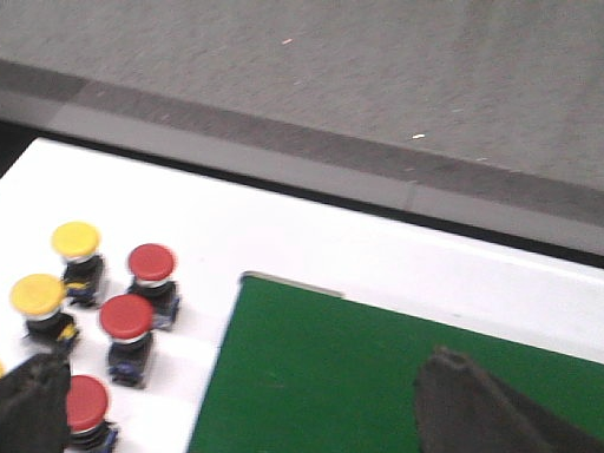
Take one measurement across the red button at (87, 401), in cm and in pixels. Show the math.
Actual size ≈ 3.5 cm
Endpoints: (87, 375), (87, 429)
Size in pixels = 429 − 375 = 54 px
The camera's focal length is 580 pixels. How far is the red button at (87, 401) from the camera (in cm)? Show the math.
Depth = focal length × actual size / size in pixels = 580 × 3.5 / 54 = 37.6 cm
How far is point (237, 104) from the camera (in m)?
0.559
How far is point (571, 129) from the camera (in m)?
0.502
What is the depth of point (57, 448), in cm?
11.2
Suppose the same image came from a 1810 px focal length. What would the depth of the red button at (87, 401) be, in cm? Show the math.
Depth = focal length × actual size / size in pixels = 1810 × 3.5 / 54 = 117.3 cm
